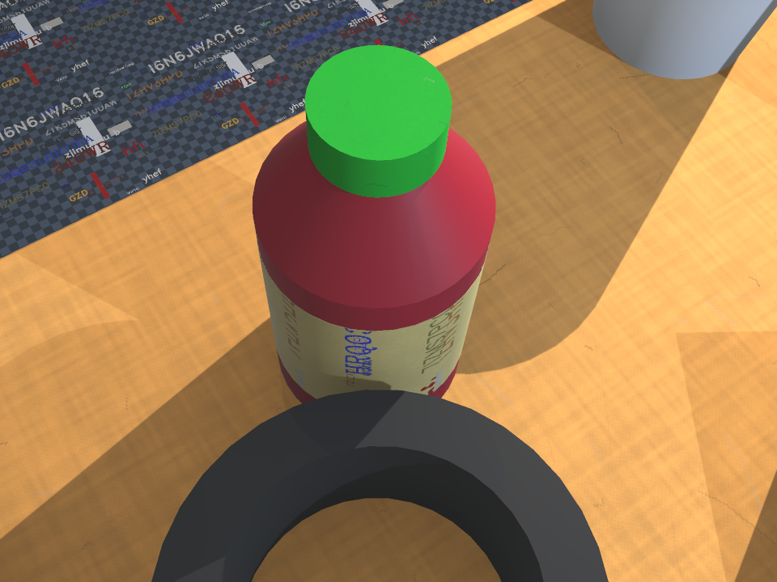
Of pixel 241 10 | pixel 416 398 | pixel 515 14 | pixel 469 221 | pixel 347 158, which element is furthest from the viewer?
pixel 241 10

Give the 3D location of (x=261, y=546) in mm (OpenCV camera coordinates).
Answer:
(-34, 69, 245)

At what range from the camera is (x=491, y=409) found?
0.28m

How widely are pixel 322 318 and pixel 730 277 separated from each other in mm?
161

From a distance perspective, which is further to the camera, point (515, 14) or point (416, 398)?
point (515, 14)

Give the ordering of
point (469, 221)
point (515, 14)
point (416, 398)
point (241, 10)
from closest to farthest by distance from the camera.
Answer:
point (469, 221) → point (416, 398) → point (515, 14) → point (241, 10)

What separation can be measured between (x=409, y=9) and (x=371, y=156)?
53.11 inches

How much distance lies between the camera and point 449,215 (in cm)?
20.0

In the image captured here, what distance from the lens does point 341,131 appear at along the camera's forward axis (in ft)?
0.59

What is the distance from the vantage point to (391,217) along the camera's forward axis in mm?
193

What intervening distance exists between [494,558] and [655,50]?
7.69 inches

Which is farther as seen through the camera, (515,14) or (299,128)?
(515,14)

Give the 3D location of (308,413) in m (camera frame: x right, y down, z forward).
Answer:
(-0.020, 0.031, 0.227)

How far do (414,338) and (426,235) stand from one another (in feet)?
0.11

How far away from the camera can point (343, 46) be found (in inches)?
55.72

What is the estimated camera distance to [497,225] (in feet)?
1.02

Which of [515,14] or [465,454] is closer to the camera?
[465,454]

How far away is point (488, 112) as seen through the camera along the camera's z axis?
1.101ft

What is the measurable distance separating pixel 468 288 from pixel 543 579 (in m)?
0.07

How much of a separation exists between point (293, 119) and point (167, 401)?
11.5 centimetres

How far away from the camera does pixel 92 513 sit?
10.29 inches

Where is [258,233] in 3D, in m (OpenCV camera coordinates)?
(-0.030, -0.013, 0.211)

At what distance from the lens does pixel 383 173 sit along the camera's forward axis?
0.18 meters
